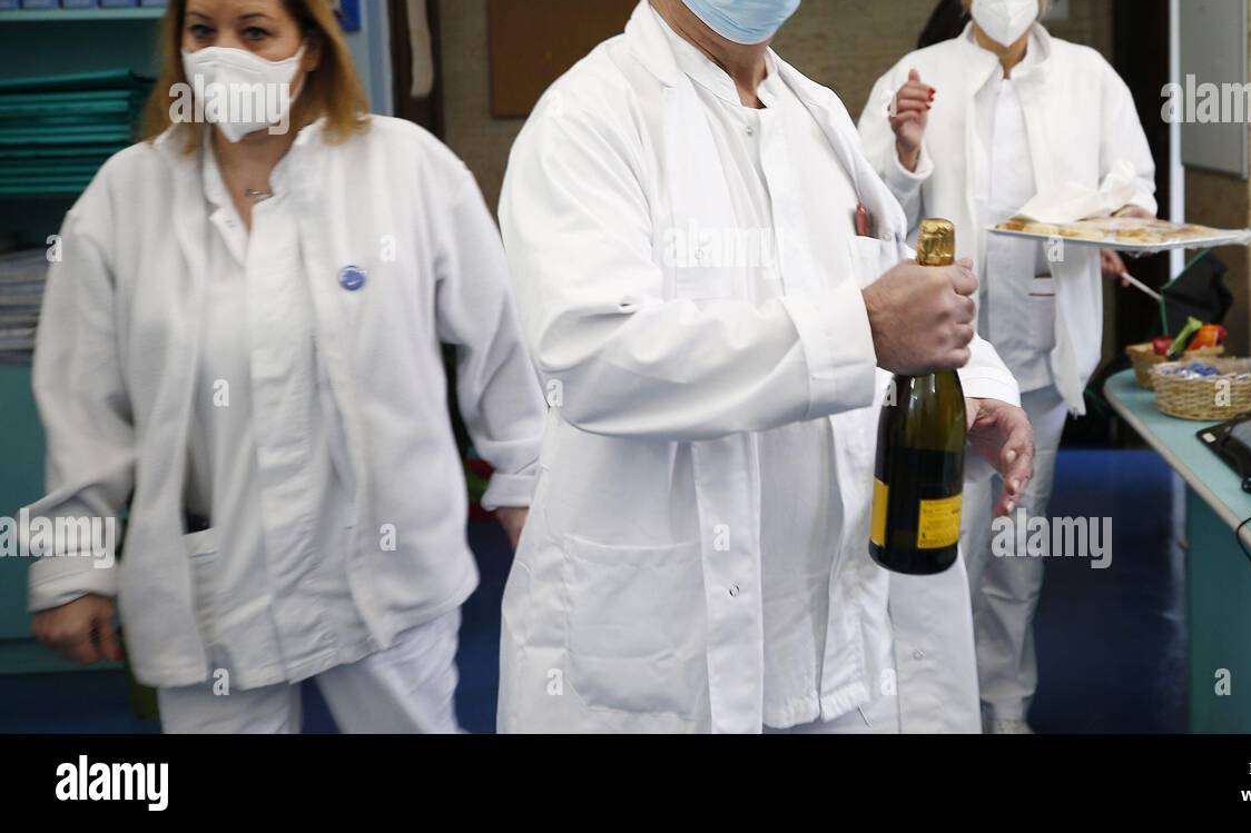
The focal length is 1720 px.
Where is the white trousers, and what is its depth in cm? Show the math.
Position in the image: (1008, 572)
Edges: (994, 716), (1032, 392)
Size in the image = √((1032 − 994)² + (716 − 392)²) = 326 px
Physical size ≈ 54.6 cm
Distance from the camera = focal length × physical size / size in the image = 1720 × 54.6 / 326 = 288.1 cm
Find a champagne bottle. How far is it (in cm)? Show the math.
Position in the image: (922, 454)
Edges: (910, 573), (939, 220)
Size in the image = √((939 − 910)² + (573 − 220)²) = 354 px
Physical size ≈ 37.4 cm
Distance from the camera = focal length × physical size / size in the image = 1720 × 37.4 / 354 = 181.7 cm
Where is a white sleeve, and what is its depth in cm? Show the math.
Position in the image: (80, 408)
Edges: (74, 598), (95, 182)
Size in the image = √((95 − 74)² + (598 − 182)²) = 417 px
Physical size ≈ 47.9 cm
Distance from the camera = focal length × physical size / size in the image = 1720 × 47.9 / 417 = 197.6 cm
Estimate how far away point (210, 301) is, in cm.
198.4
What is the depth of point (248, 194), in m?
2.04
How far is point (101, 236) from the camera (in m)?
1.98
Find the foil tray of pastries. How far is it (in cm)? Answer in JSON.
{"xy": [1129, 235], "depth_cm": 241.8}
